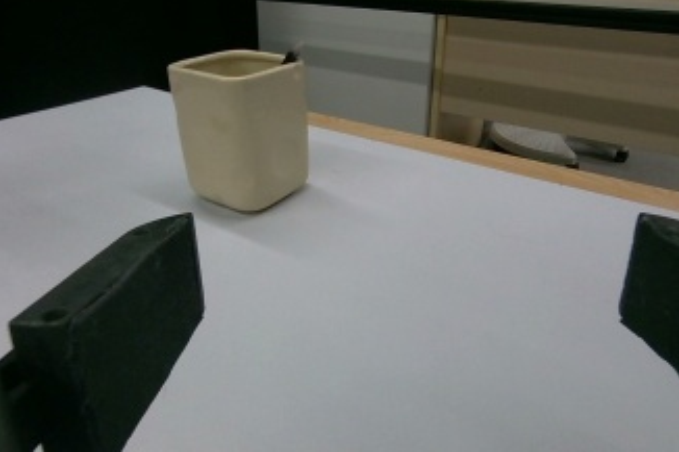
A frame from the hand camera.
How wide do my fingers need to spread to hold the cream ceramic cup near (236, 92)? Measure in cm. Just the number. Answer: 9.5
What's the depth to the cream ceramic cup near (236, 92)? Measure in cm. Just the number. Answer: 30.0
